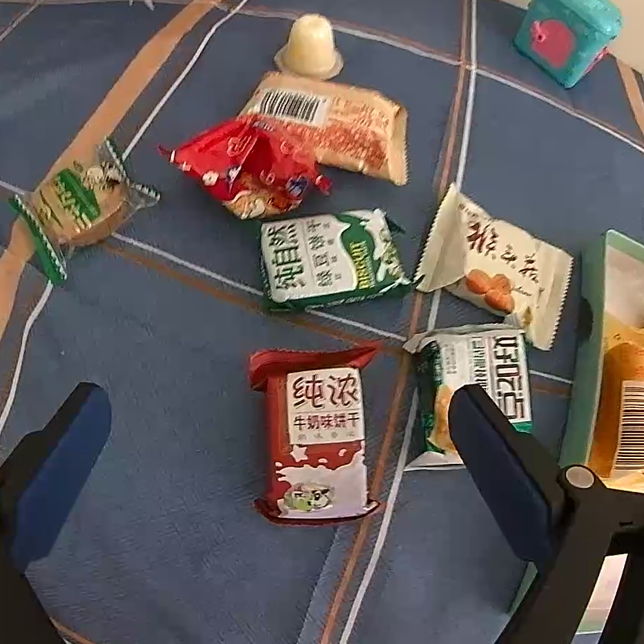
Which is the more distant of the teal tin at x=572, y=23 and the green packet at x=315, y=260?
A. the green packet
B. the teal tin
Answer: B
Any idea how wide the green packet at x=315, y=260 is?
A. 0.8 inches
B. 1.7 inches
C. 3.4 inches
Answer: B
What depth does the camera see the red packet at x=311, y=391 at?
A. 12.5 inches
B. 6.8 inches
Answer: B
